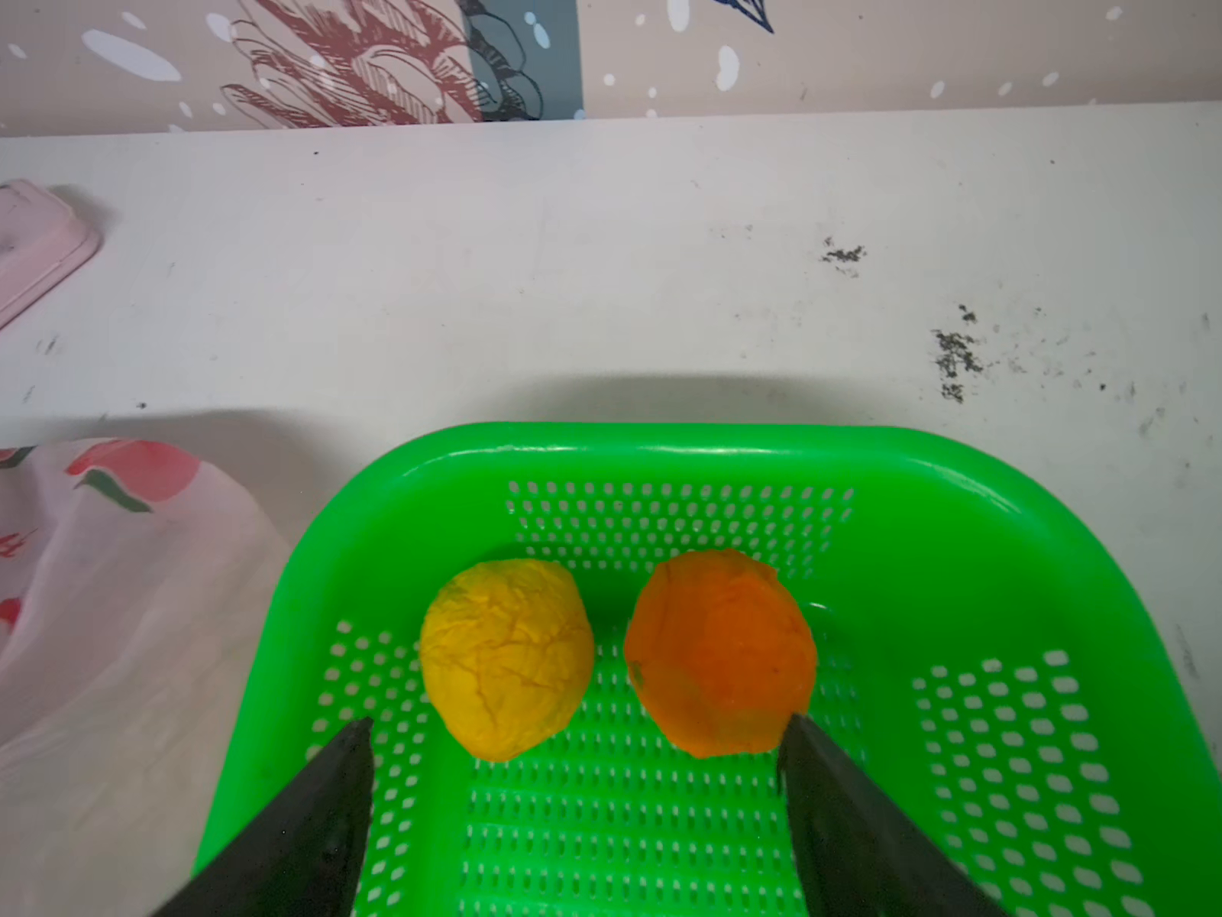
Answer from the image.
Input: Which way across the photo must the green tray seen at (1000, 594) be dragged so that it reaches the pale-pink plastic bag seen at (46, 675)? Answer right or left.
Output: Left
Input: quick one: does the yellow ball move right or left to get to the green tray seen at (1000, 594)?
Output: Right
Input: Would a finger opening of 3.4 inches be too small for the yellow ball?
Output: No
